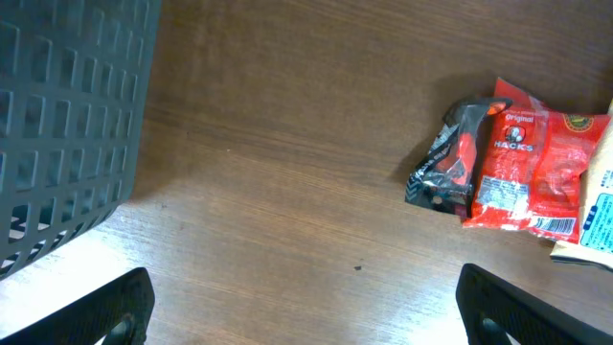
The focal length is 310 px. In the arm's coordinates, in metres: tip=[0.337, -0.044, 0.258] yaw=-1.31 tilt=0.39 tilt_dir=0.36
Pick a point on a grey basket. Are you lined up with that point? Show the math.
Grey basket: pixel (78, 43)
Going straight down, the gripper lands at: (316, 187)
Gap right in the picture ≈ -0.174 m
Gap up in the picture ≈ 0.118 m
Picture right, in the arm's axes = (cos(yaw), sin(yaw)) = (cos(-1.31), sin(-1.31)) = (0.258, -0.966)
Picture up, in the arm's axes = (-sin(yaw), cos(yaw)) = (0.966, 0.258)
Move = gap right × picture right + gap up × picture up = -0.174 × (0.258, -0.966) + 0.118 × (0.966, 0.258) = (0.069, 0.199) m
Goal = tip + move = (0.337, -0.044) + (0.069, 0.199) = (0.406, 0.155) m
Distance to move = √(0.069² + 0.199²) = 0.211 m
Lined up (within 0.02 m)? 0.211 ≥ 0.02, so no
